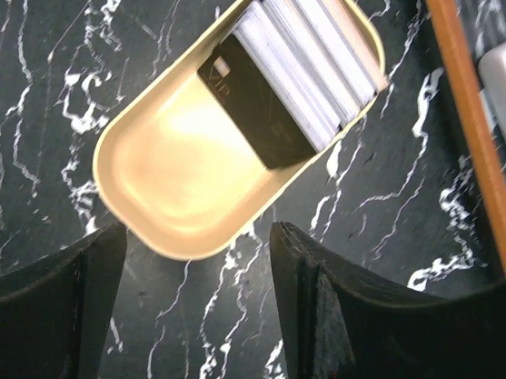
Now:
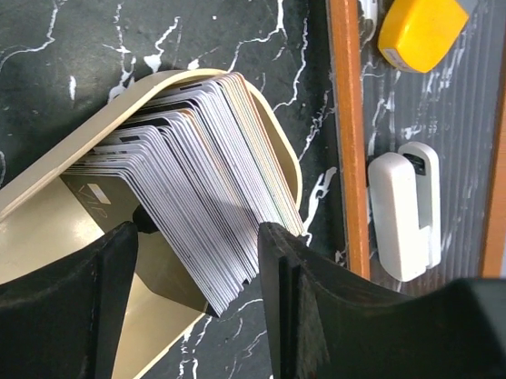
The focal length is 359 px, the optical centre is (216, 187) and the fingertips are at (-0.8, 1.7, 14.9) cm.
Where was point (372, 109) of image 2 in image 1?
[472, 12]
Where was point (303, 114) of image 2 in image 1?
[398, 21]
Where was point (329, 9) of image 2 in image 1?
out of view
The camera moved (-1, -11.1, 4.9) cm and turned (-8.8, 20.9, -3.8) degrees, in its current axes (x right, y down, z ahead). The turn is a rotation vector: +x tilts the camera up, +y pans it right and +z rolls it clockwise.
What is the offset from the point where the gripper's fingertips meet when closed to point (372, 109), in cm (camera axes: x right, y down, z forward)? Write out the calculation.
Match in image 1: (472, 12)
Lens distortion: small
With the camera's turn undone = (472, 12) rotated by (8.8, -20.9, 3.8) degrees = (332, -12)
Shift in y = -12 − 109 = -121 px
Pixels from centre = -12 − 187 = -199 px
Depth = (focal length × move down − pixels from centre × move ahead) / shift = (359 × (-11.1) − (-199) × 4.9) / (-121) = (-3984.9 − (-975.1)) / (-121) = -3009.8 / (-121) = 24.9 cm
Right of the camera = (x − centre x) × depth / focal length = (372 − 216) × 24.9 / 359 = 10.8 cm
Down from the camera = (y − centre y) × depth / focal length = (109 − 187) × 24.9 / 359 = -5.4 cm
Offset = (right, down, depth) − fingertips = (10.8, -5.4, 24.9) − (-0.8, 1.7, 14.9) = (11.6, -7.1, 10.0) cm
Between the fingers? no
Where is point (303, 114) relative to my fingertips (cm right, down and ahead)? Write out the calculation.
Match in image 1: (398, 21)
Lens distortion: small
With the camera's turn undone = (398, 21) rotated by (8.8, -20.9, 3.8) degrees = (273, -19)
Shift in y = -19 − 114 = -133 px
Pixels from centre = -19 − 187 = -206 px
Depth = (focal length × move down − pixels from centre × move ahead) / shift = (359 × (-11.1) − (-206) × 4.9) / (-133) = (-3984.9 − (-1009.4)) / (-133) = -2975.5 / (-133) = 22.4 cm
Right of the camera = (x − centre x) × depth / focal length = (303 − 216) × 22.4 / 359 = 5.4 cm
Down from the camera = (y − centre y) × depth / focal length = (114 − 187) × 22.4 / 359 = -4.6 cm
Offset = (right, down, depth) − fingertips = (5.4, -4.6, 22.4) − (-0.8, 1.7, 14.9) = (6.2, -6.3, 7.5) cm
Between the fingers? no
